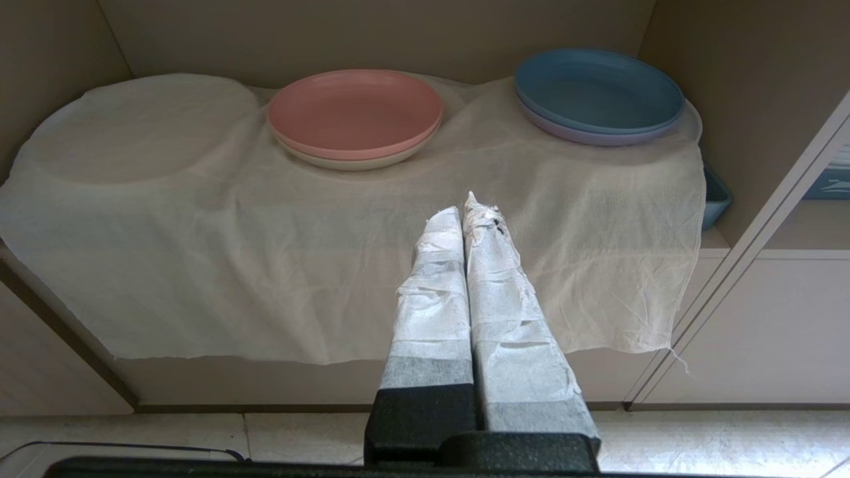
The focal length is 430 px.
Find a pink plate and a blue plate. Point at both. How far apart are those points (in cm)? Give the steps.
Pink plate: pixel (355, 115), depth ≈ 49.8 cm
Blue plate: pixel (594, 90), depth ≈ 53.0 cm
Difference in the image plane ≈ 29.6 cm
Depth difference = 53.0 - 49.8 = 3.2 cm
Straight-line distance = sqrt(difference in the image plane^2 + depth difference^2) = sqrt(29.6^2 + 3.2^2) = 29.8 cm
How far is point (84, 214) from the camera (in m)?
0.42
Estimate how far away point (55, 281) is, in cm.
46.4
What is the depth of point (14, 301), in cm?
47.1
